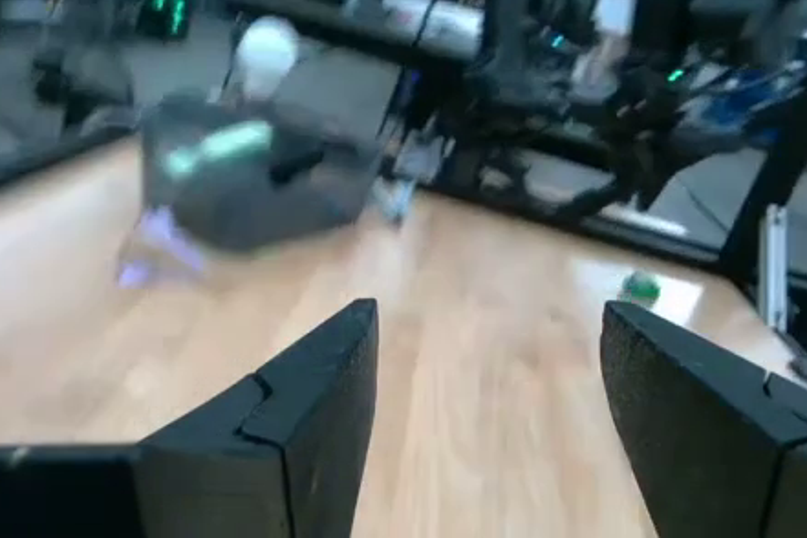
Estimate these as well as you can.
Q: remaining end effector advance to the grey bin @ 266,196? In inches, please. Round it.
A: 14
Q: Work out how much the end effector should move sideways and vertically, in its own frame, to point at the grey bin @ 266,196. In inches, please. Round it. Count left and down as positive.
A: (6, 4)
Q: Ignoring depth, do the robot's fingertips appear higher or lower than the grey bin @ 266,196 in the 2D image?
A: lower
